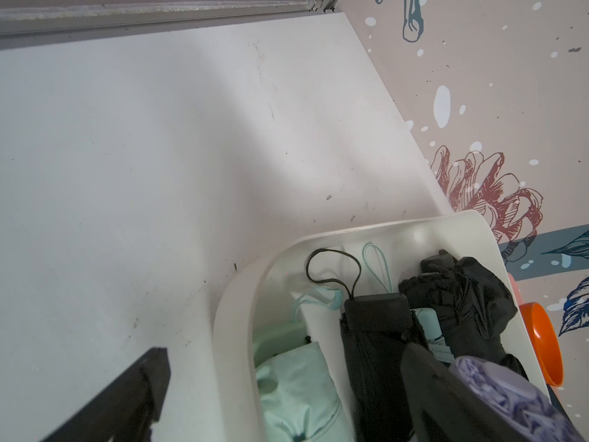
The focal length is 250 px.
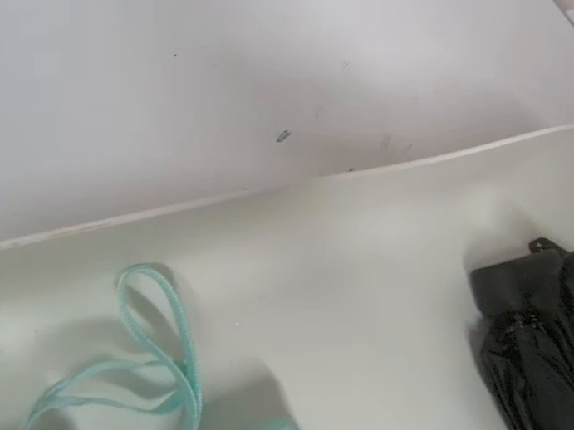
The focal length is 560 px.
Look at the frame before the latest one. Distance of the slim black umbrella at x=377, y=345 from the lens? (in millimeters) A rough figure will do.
I'd estimate 213 mm.

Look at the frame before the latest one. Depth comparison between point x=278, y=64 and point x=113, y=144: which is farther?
It would be point x=278, y=64.

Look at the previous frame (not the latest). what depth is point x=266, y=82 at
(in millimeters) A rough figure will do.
270 mm or so.

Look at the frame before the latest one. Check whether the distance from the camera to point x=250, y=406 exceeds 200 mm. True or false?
False.

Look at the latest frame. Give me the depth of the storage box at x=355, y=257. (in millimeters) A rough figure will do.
The depth is 285 mm.

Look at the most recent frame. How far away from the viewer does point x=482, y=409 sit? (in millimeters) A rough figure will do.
297 mm from the camera.

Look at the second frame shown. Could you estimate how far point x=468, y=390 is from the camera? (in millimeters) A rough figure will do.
Point x=468, y=390 sits about 296 mm away.

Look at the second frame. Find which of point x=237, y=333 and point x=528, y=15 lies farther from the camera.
It's point x=528, y=15.

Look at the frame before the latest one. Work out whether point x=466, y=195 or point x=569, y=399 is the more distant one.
Point x=569, y=399 is the farther one.

